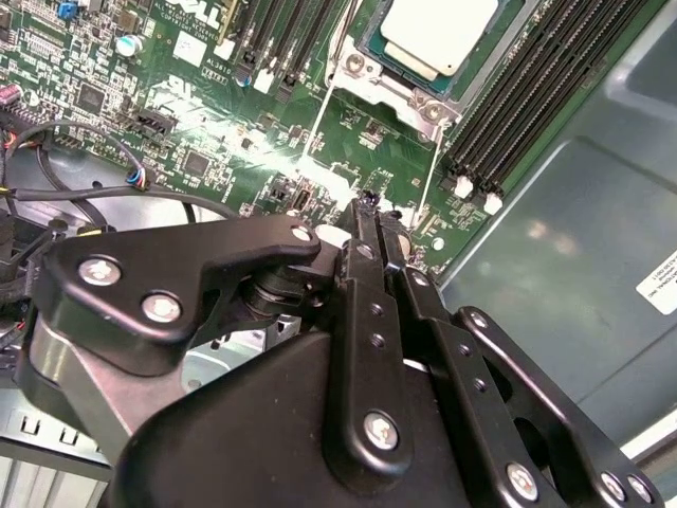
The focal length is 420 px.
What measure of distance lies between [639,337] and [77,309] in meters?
0.166

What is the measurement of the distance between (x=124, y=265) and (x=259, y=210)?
0.562ft

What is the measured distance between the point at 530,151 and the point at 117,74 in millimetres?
216

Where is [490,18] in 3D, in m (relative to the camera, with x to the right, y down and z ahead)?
(0.071, -0.108, 0.191)

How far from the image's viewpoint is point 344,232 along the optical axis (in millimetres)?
154

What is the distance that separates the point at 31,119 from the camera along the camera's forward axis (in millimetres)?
209

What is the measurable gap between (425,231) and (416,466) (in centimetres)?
19.5

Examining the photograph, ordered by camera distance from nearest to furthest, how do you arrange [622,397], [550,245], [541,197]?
[622,397]
[550,245]
[541,197]

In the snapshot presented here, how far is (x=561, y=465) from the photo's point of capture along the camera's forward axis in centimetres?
8.9

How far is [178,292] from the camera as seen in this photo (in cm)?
7.4

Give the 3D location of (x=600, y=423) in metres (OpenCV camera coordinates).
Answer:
(0.090, 0.059, 0.141)

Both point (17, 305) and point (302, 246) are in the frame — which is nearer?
point (302, 246)

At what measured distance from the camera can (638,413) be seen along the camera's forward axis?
132 millimetres

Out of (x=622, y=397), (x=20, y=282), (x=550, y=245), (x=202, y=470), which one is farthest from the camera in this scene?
(x=550, y=245)

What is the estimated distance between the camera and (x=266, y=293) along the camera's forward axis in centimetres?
11.0

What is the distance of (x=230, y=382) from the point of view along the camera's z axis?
6.8 centimetres

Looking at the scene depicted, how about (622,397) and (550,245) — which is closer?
(622,397)

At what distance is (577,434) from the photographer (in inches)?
3.59

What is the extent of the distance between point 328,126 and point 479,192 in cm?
8.7

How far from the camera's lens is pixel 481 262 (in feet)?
0.794

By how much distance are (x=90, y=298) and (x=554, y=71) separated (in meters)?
0.225

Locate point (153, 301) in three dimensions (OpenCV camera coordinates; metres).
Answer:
(-0.031, 0.008, 0.069)

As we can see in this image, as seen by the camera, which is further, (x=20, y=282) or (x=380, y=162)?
(x=380, y=162)
